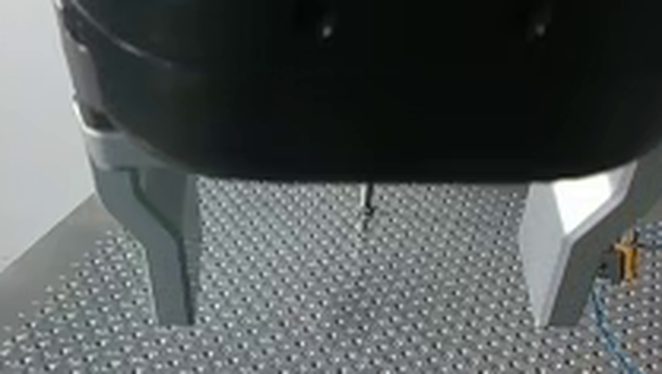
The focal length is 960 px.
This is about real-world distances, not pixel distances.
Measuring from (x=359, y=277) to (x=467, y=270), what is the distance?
0.323 ft

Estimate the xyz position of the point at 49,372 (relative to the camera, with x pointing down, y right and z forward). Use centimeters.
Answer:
(13.4, -20.4, 68.3)

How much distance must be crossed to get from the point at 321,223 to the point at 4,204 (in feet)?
4.00

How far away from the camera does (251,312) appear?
0.77 meters

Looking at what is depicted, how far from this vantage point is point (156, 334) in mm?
734

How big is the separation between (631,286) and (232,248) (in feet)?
1.15

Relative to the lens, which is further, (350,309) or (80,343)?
(350,309)

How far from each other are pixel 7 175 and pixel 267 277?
123.8 cm

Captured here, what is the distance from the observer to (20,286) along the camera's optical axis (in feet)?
2.54

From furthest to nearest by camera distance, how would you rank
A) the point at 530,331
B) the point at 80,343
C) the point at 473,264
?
the point at 473,264 > the point at 530,331 > the point at 80,343

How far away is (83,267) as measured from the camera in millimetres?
808

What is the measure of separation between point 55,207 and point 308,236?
3.781ft

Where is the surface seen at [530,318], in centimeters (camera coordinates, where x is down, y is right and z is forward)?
(10.8, 16.4, 79.0)

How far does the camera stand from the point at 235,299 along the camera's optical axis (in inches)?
30.86

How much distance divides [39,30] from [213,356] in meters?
1.17

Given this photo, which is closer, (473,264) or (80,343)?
(80,343)

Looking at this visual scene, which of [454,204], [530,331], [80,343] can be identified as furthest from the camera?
[454,204]

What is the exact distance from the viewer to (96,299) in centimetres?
76.8

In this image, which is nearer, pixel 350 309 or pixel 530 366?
pixel 530 366

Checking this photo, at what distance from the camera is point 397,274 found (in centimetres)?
83.9

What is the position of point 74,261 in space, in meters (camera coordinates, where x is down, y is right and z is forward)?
(0.064, -0.220, 0.816)

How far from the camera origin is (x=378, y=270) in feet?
2.76

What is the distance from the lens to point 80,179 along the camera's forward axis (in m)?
1.85
